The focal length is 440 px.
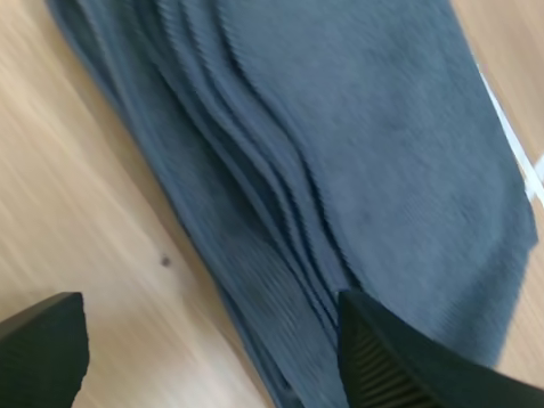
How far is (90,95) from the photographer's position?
15.3 cm

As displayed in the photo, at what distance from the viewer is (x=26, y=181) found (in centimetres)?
13.6

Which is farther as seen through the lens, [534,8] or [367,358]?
[534,8]

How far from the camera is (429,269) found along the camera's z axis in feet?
0.636

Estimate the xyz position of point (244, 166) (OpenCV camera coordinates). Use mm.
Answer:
(-9, -12, 145)

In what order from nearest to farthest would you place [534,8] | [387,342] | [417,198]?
1. [387,342]
2. [417,198]
3. [534,8]

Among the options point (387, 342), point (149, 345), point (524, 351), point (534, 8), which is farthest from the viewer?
point (534, 8)

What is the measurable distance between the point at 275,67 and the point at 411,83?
0.076m

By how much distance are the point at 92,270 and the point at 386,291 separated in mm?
109

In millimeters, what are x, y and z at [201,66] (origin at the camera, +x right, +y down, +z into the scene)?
(-22, -43, 138)

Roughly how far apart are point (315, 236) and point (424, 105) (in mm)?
93

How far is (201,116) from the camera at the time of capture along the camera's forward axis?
0.463 feet

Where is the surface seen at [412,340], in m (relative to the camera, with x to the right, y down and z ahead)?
(0.026, 0.026, 0.084)

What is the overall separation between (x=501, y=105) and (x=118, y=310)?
0.913 ft

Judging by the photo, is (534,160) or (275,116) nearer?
(275,116)

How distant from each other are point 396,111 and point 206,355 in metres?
0.125

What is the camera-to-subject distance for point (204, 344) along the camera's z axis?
15.8 centimetres

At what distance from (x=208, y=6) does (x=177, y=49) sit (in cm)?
2.0

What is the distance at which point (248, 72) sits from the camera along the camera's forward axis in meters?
0.143

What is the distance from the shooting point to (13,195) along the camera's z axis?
0.439 feet

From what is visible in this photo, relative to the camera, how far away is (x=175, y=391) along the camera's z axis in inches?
5.86

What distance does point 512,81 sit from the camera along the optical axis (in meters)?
0.318

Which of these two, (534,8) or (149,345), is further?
(534,8)
